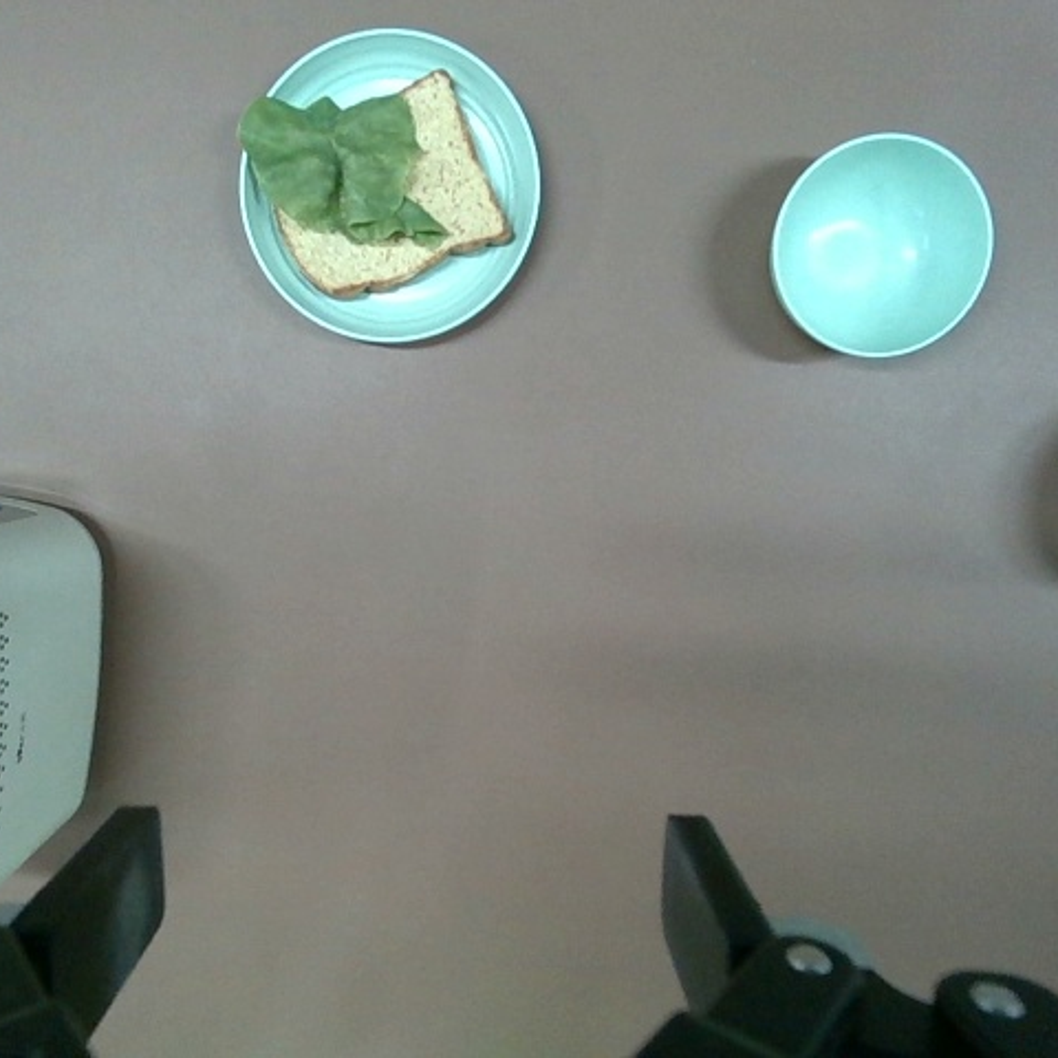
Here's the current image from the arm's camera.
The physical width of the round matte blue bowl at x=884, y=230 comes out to 13.2cm.
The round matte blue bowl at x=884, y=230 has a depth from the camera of 56.3cm.
